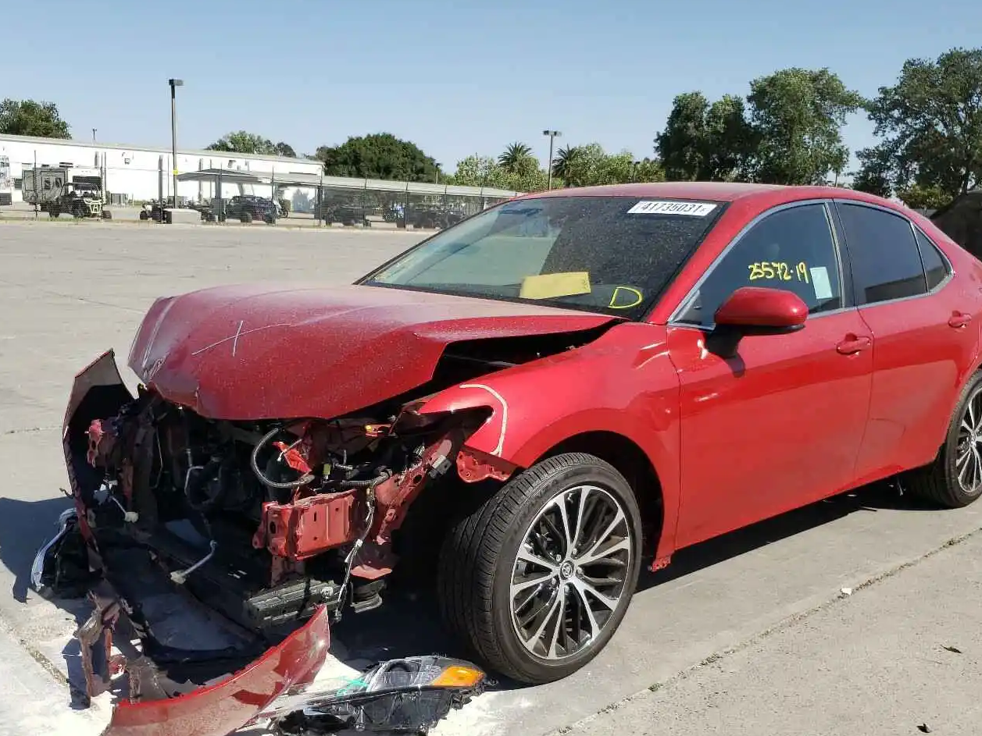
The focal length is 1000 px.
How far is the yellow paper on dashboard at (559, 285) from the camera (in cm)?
385.0
